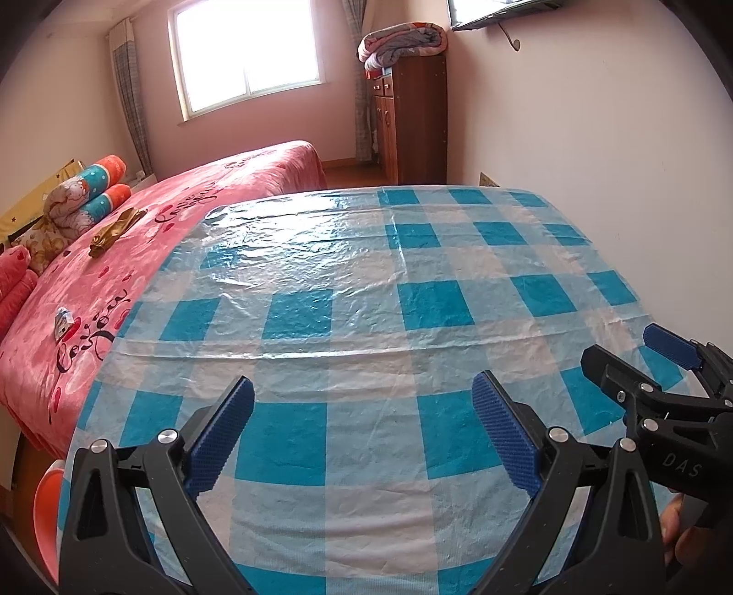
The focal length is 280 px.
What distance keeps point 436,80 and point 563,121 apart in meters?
0.970

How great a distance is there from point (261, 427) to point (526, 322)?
0.705 ft

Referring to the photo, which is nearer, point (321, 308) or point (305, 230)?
point (321, 308)

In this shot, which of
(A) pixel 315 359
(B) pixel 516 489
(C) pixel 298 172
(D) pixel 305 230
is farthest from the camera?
(C) pixel 298 172

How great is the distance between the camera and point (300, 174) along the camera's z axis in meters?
1.167

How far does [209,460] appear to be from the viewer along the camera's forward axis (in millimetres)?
68

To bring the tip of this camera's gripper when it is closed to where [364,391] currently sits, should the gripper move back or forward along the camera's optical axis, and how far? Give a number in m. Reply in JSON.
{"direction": "forward", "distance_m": 0.045}

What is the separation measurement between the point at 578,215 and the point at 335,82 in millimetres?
2335

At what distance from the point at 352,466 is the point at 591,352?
0.144 m

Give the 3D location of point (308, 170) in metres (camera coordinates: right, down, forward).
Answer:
(-0.280, -0.659, 1.320)

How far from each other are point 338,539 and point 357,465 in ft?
0.152

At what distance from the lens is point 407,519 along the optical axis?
11.3 cm

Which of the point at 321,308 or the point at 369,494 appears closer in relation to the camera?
the point at 369,494

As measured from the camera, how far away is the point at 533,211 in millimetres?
356

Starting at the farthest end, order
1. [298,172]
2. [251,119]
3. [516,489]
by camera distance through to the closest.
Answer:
1. [251,119]
2. [298,172]
3. [516,489]

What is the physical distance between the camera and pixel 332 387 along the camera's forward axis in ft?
0.587

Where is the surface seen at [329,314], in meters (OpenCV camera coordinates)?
(-0.027, 0.012, 0.229)

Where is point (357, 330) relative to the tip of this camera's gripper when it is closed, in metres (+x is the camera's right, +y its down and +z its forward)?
(-0.004, -0.011, 0.083)

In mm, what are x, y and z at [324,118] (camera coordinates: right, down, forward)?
(-350, -1643, 2163)

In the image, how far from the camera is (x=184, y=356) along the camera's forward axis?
0.200 meters

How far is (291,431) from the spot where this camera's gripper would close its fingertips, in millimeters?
69

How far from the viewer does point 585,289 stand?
0.746 feet

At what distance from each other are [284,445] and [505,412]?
12.8cm

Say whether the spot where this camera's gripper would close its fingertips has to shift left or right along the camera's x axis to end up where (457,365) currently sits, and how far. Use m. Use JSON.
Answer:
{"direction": "right", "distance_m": 0.066}

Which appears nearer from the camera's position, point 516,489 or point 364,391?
point 516,489

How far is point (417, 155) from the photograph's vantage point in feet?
4.756

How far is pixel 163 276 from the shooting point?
0.289m
